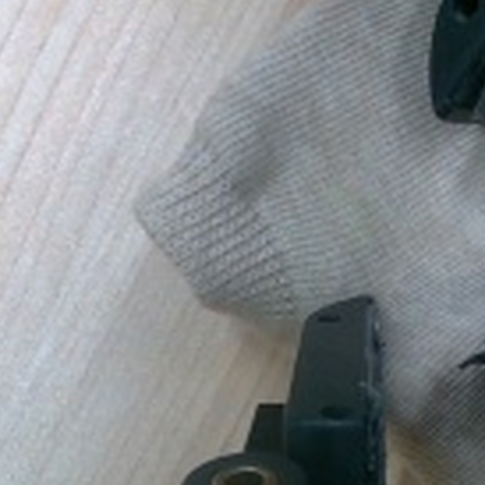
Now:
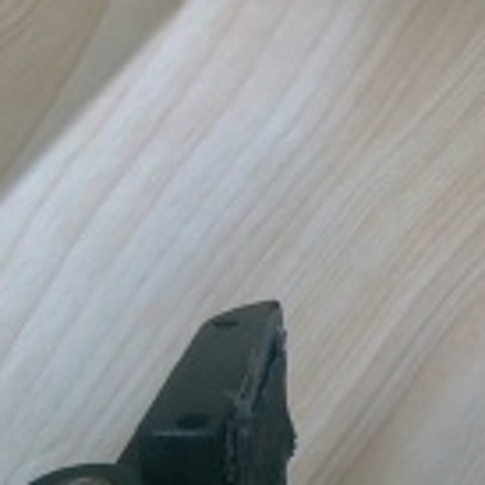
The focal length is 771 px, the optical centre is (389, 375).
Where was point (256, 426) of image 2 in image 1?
on the gripper
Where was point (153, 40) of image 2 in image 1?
out of view
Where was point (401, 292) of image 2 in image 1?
out of view
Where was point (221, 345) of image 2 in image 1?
on the gripper
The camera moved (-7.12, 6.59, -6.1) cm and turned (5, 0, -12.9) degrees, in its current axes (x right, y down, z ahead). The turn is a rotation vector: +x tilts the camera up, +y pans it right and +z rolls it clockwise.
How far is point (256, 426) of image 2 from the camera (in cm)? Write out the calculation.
Same point in image 1: it moves with the camera, so can't triangulate
Depth by eye ≈ 9.0 cm
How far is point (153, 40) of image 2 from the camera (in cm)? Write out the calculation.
Same point in image 1: out of view, so can't triangulate
Depth by eye ≈ 18.5 cm
